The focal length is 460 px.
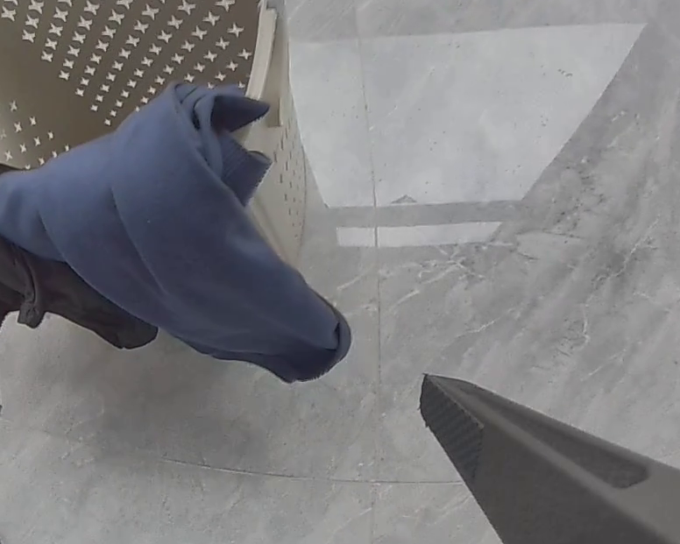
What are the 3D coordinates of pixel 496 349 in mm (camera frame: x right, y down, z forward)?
(173, 89, 526)

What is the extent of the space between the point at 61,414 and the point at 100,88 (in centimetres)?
43.5

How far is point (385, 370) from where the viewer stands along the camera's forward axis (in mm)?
527

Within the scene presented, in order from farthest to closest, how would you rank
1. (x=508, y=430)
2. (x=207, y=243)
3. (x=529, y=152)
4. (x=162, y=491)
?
(x=529, y=152)
(x=162, y=491)
(x=207, y=243)
(x=508, y=430)

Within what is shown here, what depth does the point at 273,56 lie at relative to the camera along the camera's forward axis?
0.227m

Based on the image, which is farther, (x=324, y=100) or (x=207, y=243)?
(x=324, y=100)

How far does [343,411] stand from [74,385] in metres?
0.337

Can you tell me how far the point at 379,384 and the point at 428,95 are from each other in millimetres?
370

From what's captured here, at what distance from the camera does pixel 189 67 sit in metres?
0.461

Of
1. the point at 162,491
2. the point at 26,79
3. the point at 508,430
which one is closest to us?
the point at 508,430

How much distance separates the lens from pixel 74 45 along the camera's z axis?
1.315 ft

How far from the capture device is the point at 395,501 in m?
0.498

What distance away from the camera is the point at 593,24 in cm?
61.0

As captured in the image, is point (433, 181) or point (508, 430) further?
point (433, 181)

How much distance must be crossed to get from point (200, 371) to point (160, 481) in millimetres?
140

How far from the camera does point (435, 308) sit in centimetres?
53.9

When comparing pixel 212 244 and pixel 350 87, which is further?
pixel 350 87

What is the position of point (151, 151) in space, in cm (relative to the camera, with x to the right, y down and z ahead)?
(-8.1, -5.1, 18.0)

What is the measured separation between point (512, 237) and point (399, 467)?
282mm

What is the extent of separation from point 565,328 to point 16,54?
2.306ft

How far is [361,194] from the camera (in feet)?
1.877

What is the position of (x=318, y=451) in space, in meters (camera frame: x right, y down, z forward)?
(-0.017, 0.198, 0.511)

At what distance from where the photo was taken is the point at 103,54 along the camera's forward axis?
1.396ft
